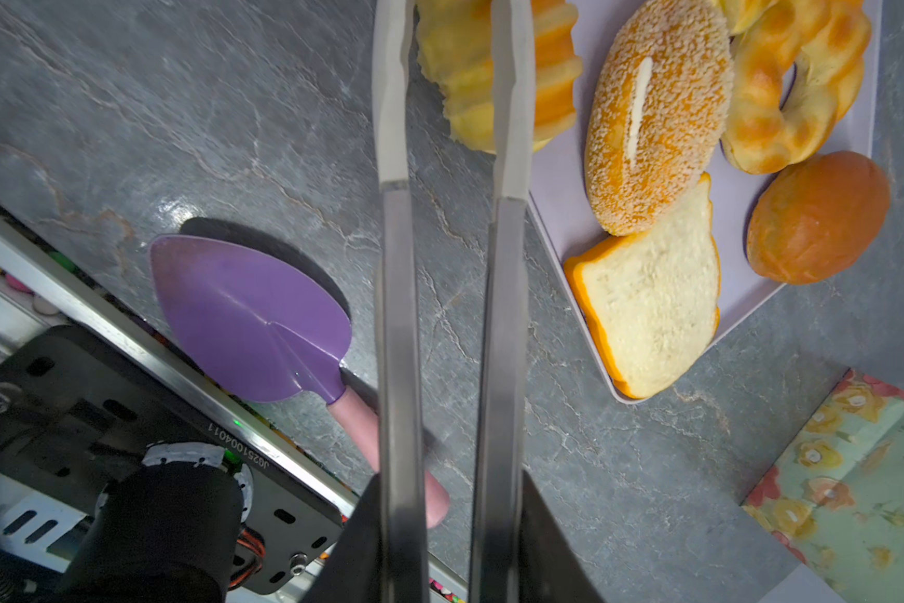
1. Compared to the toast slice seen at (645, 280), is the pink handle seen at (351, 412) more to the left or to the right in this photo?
Left
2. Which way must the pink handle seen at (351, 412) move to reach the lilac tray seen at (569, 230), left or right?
Right
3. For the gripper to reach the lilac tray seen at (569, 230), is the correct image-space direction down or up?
Up
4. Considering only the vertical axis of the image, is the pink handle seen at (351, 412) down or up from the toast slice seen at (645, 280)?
Down
